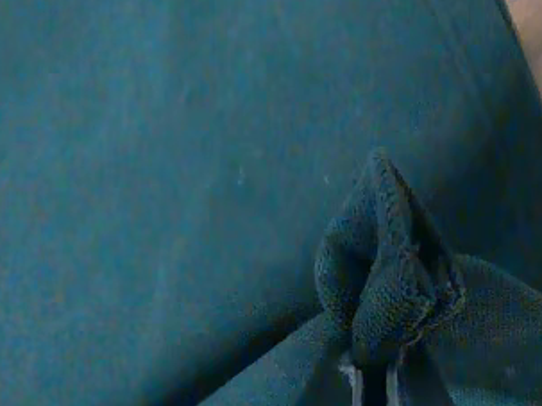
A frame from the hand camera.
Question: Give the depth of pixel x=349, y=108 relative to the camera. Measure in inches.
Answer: 7.3 in

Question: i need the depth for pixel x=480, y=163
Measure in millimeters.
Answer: 161 mm

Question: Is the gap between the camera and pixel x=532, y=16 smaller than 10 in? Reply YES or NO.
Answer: YES

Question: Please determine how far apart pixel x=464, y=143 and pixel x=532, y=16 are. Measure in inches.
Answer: 1.8 in

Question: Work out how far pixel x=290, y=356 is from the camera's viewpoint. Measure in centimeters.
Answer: 18.3 cm

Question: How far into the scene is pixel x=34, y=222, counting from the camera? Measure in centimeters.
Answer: 26.5 cm

